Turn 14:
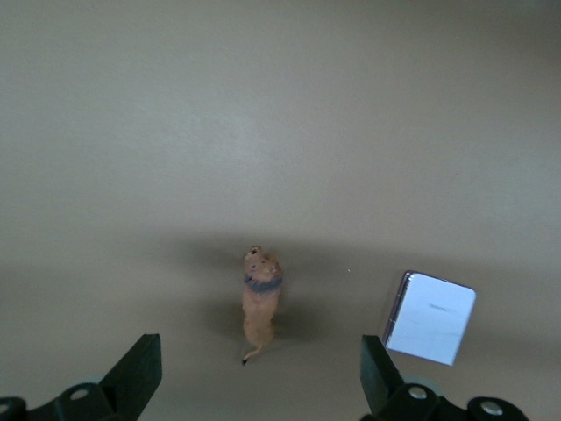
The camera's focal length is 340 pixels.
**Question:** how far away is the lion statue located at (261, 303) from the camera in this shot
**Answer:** ~29 centimetres

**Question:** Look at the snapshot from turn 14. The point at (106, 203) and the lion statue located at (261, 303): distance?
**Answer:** ~17 centimetres

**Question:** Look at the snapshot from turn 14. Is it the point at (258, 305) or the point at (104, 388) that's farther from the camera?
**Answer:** the point at (258, 305)

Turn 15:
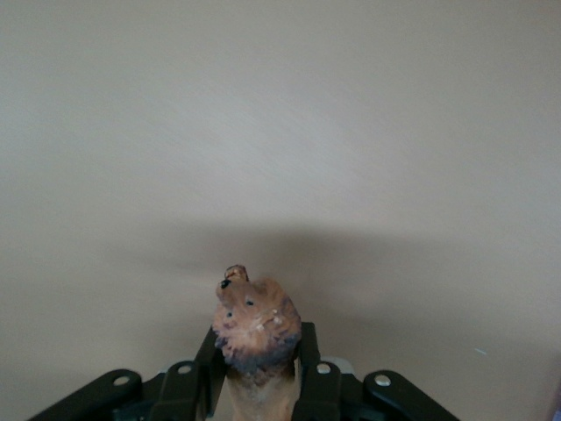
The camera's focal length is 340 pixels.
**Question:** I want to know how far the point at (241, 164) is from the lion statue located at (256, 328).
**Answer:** ~12 centimetres

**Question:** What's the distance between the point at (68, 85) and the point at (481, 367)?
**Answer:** ~32 centimetres

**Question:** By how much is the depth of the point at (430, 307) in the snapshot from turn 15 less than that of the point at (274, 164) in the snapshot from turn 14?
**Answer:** 12 centimetres

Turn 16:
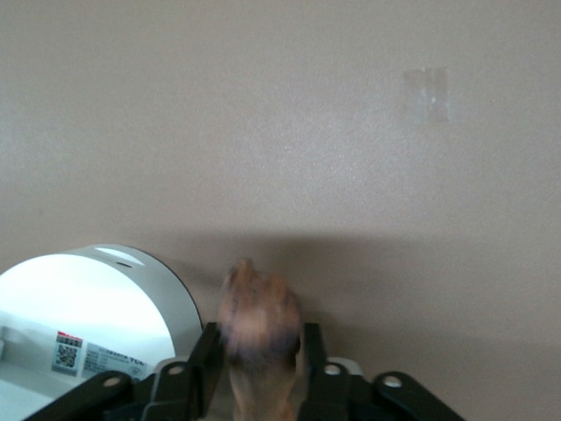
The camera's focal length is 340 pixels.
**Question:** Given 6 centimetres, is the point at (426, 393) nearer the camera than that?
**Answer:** no

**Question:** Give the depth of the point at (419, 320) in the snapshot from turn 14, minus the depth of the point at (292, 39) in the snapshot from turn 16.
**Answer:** 17 centimetres

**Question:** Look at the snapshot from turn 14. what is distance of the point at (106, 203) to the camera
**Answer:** ~32 centimetres

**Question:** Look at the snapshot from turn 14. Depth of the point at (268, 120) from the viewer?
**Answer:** ~33 centimetres

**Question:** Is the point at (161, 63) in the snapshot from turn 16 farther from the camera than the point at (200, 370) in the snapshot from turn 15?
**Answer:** yes

